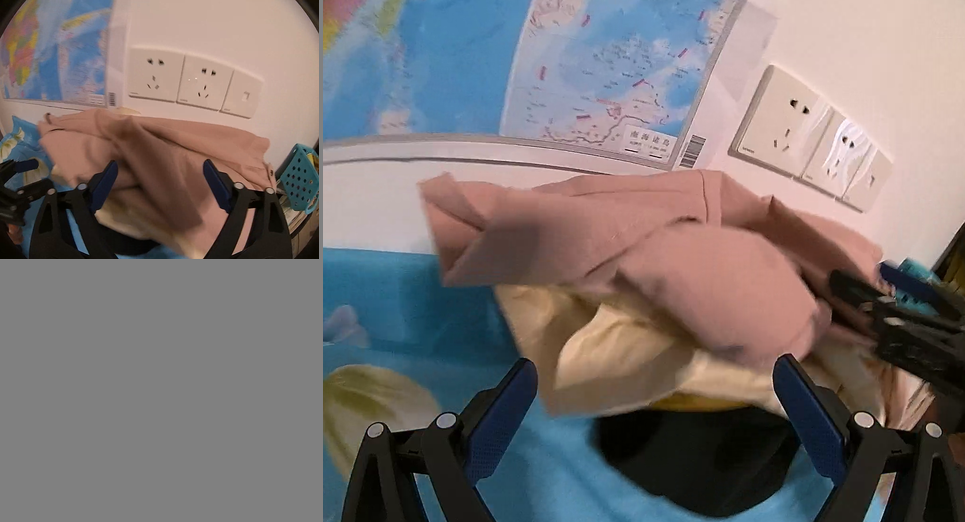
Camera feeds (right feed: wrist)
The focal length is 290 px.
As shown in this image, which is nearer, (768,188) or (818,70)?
(818,70)

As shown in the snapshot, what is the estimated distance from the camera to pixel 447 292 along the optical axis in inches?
8.27

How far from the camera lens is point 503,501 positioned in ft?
0.43

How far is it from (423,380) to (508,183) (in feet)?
0.58

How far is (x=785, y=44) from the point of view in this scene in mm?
163

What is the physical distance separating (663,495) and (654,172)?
256 millimetres

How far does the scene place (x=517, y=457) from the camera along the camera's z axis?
16.2cm

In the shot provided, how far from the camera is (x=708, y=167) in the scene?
23.1cm

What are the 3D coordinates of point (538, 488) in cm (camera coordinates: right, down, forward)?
(-7.7, 15.9, 14.8)

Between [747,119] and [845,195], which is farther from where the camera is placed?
[845,195]

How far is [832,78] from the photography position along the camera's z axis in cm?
18.3

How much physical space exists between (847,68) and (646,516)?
413 millimetres

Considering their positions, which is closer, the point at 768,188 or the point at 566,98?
the point at 566,98

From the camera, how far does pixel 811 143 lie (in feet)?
0.76

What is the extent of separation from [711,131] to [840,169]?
6.64 inches

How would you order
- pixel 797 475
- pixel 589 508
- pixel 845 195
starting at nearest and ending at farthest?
pixel 589 508, pixel 797 475, pixel 845 195

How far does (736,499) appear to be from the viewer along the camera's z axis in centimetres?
16.0

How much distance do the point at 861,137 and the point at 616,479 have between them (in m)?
0.40

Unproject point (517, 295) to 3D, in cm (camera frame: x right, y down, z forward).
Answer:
(-9.4, 2.4, 20.0)

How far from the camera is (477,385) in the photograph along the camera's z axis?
0.636ft

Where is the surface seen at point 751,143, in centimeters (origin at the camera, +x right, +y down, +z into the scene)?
(9.2, -10.3, 22.5)

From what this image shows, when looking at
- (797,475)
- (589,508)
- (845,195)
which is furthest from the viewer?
(845,195)

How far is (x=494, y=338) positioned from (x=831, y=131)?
0.37 metres
